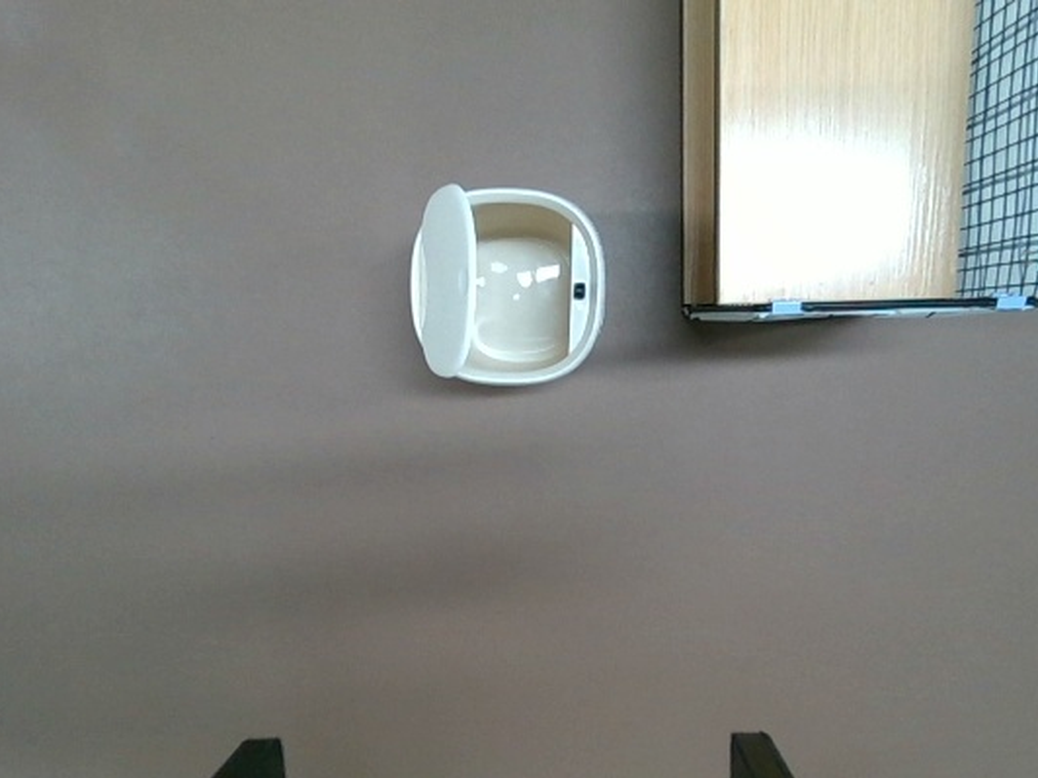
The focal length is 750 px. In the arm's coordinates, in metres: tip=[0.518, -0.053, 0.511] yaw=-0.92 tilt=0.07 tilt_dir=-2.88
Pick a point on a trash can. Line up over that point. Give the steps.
Trash can: pixel (510, 287)
Going straight down, the gripper lands at: (570, 415)
Offset right in the picture ≈ -0.036 m
Offset up in the picture ≈ 0.106 m
Picture right, in the arm's axes = (cos(yaw), sin(yaw)) = (cos(-0.92), sin(-0.92)) = (0.606, -0.796)
Picture up, in the arm's axes = (-sin(yaw), cos(yaw)) = (0.796, 0.606)
Move = offset right × picture right + offset up × picture up = -0.036 × (0.606, -0.796) + 0.106 × (0.796, 0.606) = (0.063, 0.093) m
Goal = tip + move = (0.518, -0.053) + (0.063, 0.093) = (0.581, 0.040) m
Length of the move = √(0.063² + 0.093²) = 0.112 m
Lined up to begin with (within 0.02 m)? 0.112 ≥ 0.02, so no
